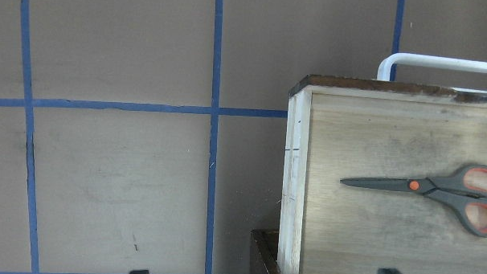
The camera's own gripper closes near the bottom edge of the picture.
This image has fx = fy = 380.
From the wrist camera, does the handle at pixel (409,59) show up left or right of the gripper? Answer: right
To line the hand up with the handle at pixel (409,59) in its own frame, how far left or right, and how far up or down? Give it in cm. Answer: 15.3 cm right, 11.4 cm up
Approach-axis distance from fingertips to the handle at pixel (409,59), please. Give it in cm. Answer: 24.0 cm
